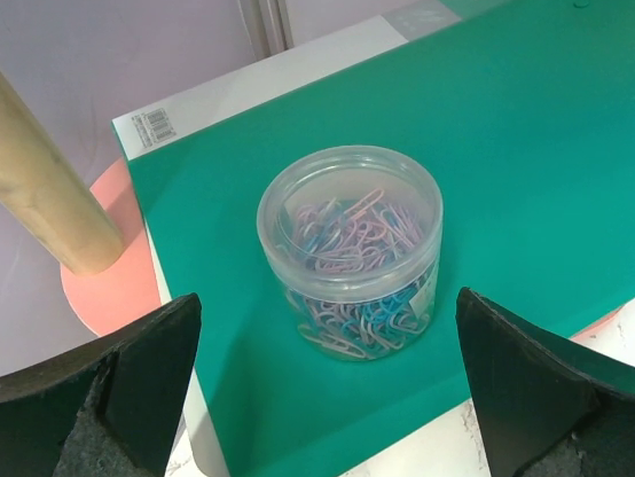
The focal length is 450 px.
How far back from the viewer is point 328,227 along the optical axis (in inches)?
6.15

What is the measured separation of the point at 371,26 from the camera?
0.30 metres

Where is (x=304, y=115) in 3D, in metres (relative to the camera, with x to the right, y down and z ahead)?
(-0.007, -0.070, 0.259)

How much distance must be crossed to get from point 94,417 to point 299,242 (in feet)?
0.26

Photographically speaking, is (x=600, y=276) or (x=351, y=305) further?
(x=600, y=276)

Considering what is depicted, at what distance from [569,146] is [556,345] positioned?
149mm

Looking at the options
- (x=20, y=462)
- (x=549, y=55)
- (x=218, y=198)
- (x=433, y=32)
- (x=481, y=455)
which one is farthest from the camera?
(x=481, y=455)

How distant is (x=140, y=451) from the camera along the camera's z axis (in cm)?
10.3

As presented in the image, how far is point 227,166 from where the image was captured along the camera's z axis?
24.4 cm

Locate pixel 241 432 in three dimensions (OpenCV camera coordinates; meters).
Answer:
(-0.027, 0.068, 0.155)

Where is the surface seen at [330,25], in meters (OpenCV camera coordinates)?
(0.013, -0.204, 0.432)

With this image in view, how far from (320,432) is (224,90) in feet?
0.70

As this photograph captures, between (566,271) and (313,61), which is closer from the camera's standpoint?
(566,271)

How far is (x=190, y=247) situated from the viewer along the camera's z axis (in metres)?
0.21

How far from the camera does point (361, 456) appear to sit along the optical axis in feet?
0.47

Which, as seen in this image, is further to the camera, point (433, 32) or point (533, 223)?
point (433, 32)

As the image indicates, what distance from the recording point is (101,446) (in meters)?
0.09

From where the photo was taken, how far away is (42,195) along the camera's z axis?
182 mm

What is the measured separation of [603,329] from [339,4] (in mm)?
365

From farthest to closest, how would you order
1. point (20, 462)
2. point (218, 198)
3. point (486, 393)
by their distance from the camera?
point (218, 198) > point (486, 393) > point (20, 462)

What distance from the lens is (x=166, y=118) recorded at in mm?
273

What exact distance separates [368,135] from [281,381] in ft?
0.45
